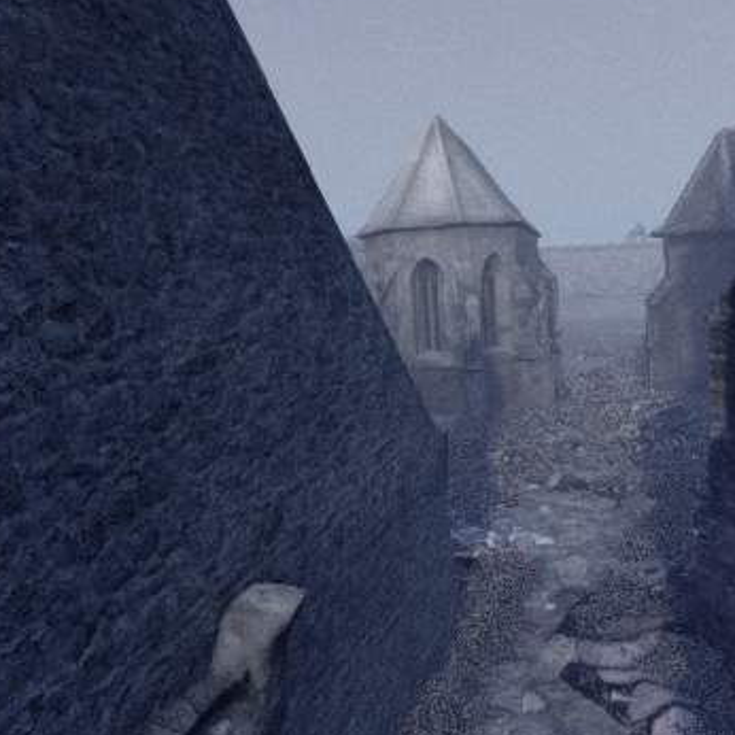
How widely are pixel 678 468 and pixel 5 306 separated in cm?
1711

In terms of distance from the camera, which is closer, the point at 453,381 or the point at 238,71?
the point at 238,71

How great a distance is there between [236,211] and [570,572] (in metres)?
10.1

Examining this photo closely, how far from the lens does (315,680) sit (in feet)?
21.5

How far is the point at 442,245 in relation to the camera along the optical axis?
24.8 metres

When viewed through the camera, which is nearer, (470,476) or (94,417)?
(94,417)

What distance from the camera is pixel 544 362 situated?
25.5 m

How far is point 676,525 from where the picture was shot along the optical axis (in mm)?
13589

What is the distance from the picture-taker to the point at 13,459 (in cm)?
351

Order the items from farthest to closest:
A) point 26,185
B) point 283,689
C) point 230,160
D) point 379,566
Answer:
point 379,566, point 283,689, point 230,160, point 26,185

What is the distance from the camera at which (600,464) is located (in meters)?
19.3

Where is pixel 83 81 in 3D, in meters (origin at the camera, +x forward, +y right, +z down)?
(3.86, -1.55, -1.61)

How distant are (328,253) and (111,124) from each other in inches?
113

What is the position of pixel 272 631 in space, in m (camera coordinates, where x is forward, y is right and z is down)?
(5.14, -0.63, 1.84)

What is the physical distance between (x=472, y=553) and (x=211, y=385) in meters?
8.87

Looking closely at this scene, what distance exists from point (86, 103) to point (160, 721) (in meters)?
3.71

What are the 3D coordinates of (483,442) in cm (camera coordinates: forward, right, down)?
(2099, 368, 224)

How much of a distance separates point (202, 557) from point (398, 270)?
2111cm

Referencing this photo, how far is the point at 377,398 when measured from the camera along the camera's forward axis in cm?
787

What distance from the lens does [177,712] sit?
185 inches

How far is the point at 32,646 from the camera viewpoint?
365 centimetres

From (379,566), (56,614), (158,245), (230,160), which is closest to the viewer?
(56,614)

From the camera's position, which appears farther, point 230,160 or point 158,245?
point 230,160
